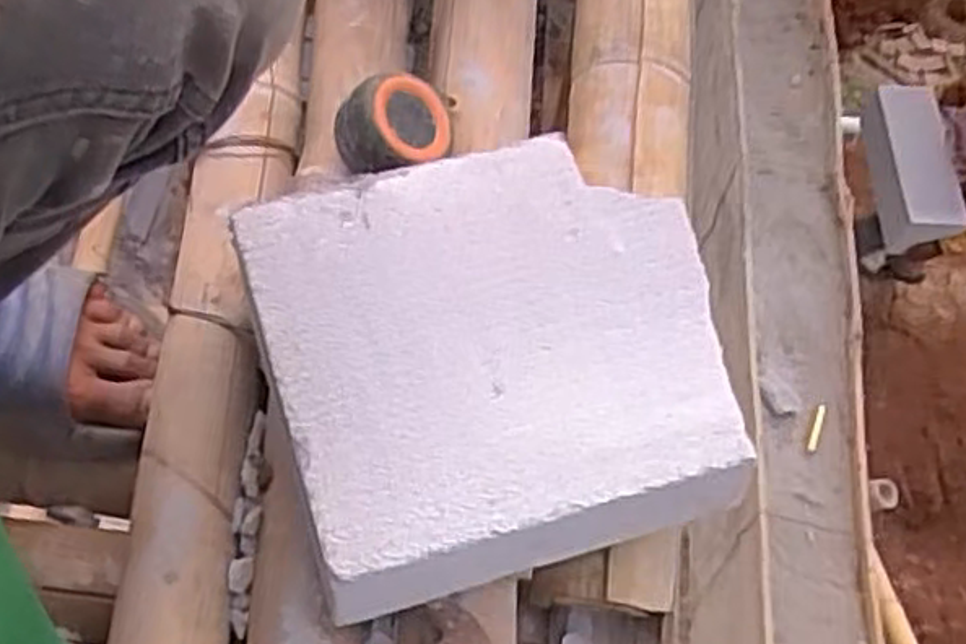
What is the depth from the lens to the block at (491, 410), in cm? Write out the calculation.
Edge pixels: (277, 401), (709, 284)
True size across the view ≈ 22.4 cm
Size in the image = √((709 - 277)² + (401 - 284)²) = 448 px
Focal length ≈ 1050 px
Depth = focal length · true size / size in the image = 1050 · 22.4 / 448 = 52.5 cm
